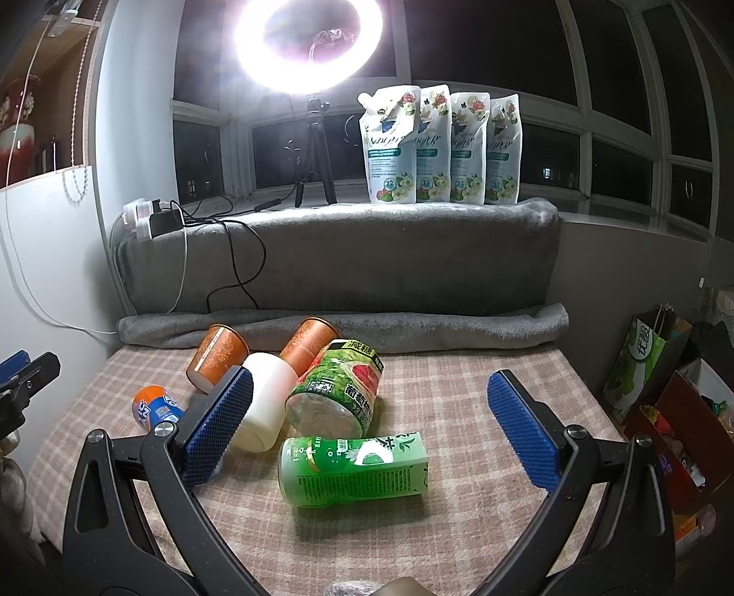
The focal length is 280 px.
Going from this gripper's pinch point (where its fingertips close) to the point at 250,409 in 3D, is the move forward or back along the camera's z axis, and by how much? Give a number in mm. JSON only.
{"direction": "forward", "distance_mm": 102}

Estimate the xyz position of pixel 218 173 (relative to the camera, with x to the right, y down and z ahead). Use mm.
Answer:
(-604, -472, 959)

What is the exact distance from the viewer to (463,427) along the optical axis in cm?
26.6

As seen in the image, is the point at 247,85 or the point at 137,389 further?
the point at 247,85

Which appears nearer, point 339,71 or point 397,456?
point 397,456

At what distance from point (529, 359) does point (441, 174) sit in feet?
1.095

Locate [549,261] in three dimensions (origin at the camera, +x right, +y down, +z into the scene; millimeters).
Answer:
(284, -45, 376)

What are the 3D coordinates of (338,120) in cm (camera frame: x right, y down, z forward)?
(-11.8, -67.5, 97.5)

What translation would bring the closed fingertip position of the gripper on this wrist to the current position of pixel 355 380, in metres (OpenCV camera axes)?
(-0.012, 0.046, 0.119)

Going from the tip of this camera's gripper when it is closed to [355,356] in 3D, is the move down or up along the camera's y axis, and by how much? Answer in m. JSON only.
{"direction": "down", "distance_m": 0.030}

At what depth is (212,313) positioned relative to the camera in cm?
42.3

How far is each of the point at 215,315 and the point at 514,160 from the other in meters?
0.587

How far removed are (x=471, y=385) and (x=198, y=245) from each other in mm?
451

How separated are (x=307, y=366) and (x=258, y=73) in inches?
19.00

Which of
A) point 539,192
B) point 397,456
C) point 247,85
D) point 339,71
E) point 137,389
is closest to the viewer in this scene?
point 397,456

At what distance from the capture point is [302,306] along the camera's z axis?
0.426 m

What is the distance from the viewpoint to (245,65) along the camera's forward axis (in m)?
0.344

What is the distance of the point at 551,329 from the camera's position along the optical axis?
1.135 ft

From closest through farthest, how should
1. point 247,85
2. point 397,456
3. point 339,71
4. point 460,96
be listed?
1. point 397,456
2. point 339,71
3. point 460,96
4. point 247,85

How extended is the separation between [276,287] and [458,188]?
353 mm

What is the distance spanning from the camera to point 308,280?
1.341 ft

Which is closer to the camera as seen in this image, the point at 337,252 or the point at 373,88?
the point at 337,252

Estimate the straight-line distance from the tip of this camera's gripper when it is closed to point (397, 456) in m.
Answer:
0.109

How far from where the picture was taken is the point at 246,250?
392 mm

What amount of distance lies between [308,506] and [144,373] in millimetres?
365

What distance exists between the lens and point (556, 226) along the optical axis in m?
0.352

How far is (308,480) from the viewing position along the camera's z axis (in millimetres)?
169
